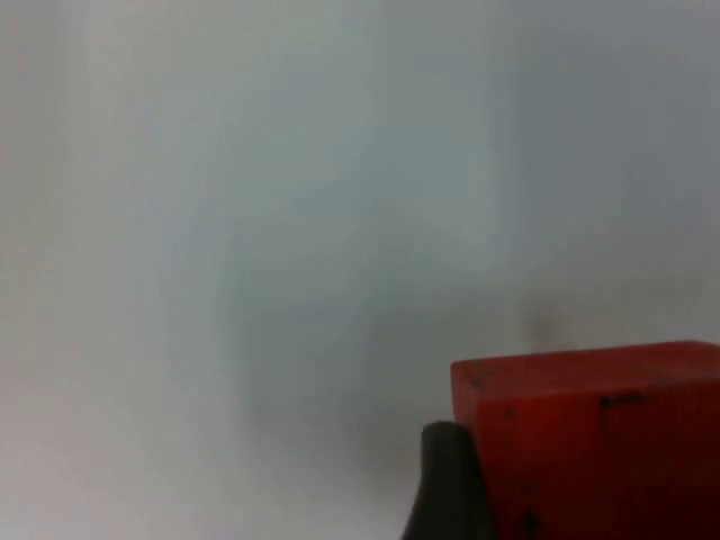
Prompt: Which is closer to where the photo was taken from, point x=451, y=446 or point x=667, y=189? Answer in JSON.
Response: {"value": "point x=451, y=446"}

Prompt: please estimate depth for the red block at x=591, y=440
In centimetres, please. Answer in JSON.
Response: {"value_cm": 9.9}

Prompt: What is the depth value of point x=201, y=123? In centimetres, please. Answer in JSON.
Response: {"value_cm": 17.9}

